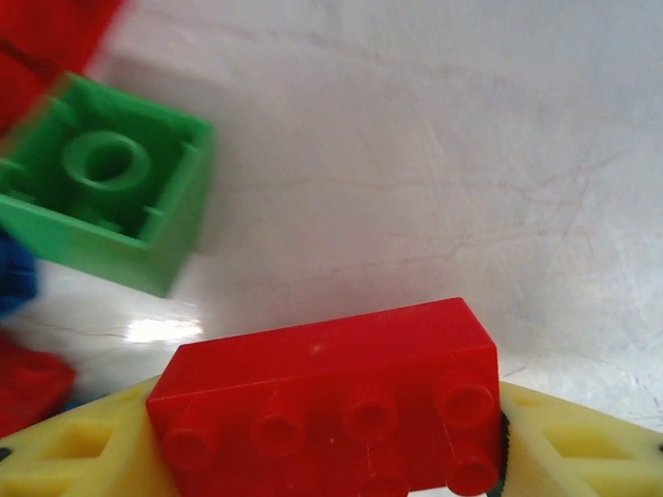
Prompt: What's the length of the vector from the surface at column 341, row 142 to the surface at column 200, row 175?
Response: Measured in 3D, the distance from the surface at column 341, row 142 to the surface at column 200, row 175 is 3.2 cm.

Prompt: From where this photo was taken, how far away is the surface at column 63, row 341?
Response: The depth of the surface at column 63, row 341 is 11.2 cm.

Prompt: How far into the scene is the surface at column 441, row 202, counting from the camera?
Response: The scene depth at the surface at column 441, row 202 is 9.7 cm.

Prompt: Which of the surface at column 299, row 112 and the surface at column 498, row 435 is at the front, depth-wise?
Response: Out of the surface at column 299, row 112 and the surface at column 498, row 435, closest to the camera is the surface at column 498, row 435.

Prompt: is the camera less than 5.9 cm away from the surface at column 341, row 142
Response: No

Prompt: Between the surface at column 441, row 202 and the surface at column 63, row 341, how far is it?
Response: The estimated distance from the surface at column 441, row 202 to the surface at column 63, row 341 is 10.8 cm.

